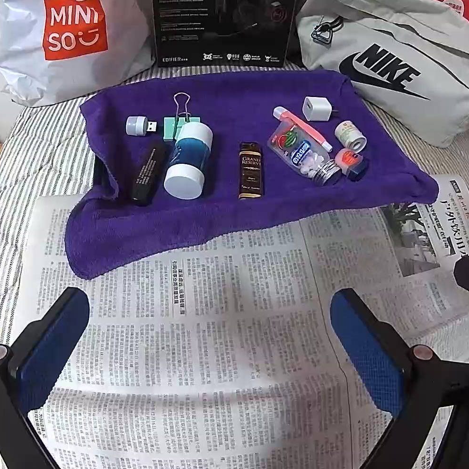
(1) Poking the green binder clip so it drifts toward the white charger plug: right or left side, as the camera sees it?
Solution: left
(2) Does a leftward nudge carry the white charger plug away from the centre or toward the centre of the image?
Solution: toward the centre
